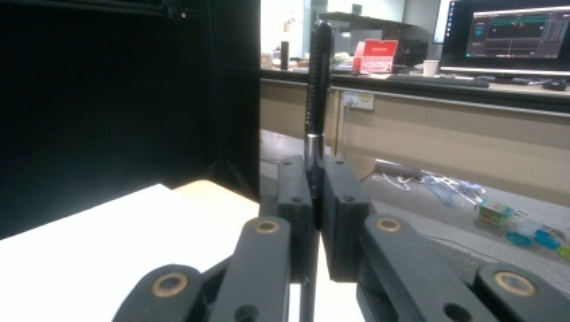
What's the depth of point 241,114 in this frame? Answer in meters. approximately 1.37 meters
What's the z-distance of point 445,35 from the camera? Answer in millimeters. approximately 1501 millimeters
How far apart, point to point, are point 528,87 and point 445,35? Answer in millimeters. approximately 490 millimeters
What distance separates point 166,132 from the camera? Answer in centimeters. approximately 134 centimeters
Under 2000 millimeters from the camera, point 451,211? yep
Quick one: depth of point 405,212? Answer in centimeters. approximately 166 centimeters
